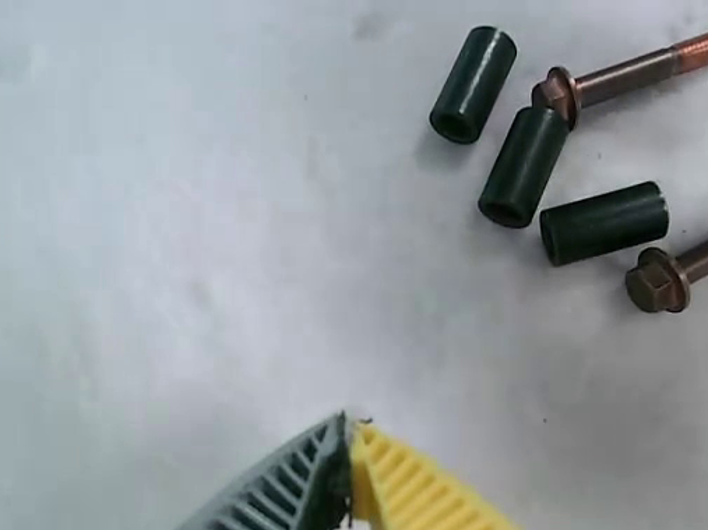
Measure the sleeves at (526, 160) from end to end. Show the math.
Real size ~ 3.5 cm
Endpoints: (499, 223), (549, 108)
Apparent size = sqrt((549 - 499)**2 + (223 - 108)**2) = 125 px
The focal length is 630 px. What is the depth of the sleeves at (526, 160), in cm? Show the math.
Depth = focal length * real size / apparent size = 630 * 3.5 / 125 = 17.6 cm
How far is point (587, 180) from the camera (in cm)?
18.9
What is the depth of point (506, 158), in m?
0.181
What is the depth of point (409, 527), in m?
0.101
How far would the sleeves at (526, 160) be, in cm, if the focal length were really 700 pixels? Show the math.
Depth = focal length * real size / apparent size = 700 * 3.5 / 125 = 19.6 cm
